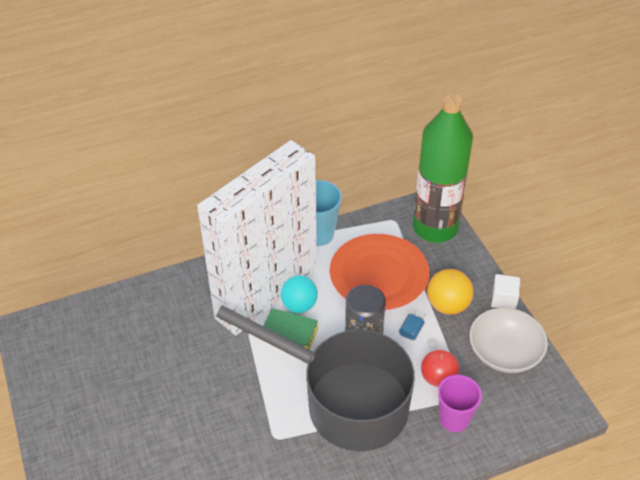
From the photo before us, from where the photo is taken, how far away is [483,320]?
1571 mm

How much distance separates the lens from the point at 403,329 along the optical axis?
1.56 meters

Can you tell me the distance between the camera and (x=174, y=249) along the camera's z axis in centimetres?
293.5

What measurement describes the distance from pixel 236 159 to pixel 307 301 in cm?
170.8

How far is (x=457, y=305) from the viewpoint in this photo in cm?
156.5

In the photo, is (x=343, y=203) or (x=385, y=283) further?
(x=343, y=203)

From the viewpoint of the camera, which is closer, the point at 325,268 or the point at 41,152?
the point at 325,268

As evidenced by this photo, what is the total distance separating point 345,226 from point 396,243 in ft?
0.36

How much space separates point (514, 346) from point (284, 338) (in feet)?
1.33

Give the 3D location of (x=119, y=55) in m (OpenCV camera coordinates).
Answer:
(-0.794, -0.731, 3.609)

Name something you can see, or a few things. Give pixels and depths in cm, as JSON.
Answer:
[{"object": "bowl", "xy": [508, 340], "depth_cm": 156.7}, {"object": "plate", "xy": [380, 268], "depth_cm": 167.4}]

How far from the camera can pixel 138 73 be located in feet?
11.59

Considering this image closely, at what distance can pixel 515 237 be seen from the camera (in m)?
2.96

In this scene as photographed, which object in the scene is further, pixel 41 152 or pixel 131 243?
pixel 41 152

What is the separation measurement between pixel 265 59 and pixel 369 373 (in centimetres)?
228.4

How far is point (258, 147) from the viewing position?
3.25 meters

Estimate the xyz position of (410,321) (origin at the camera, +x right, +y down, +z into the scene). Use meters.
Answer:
(0.156, 0.141, 1.573)

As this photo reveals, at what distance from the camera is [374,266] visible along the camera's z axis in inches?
66.04
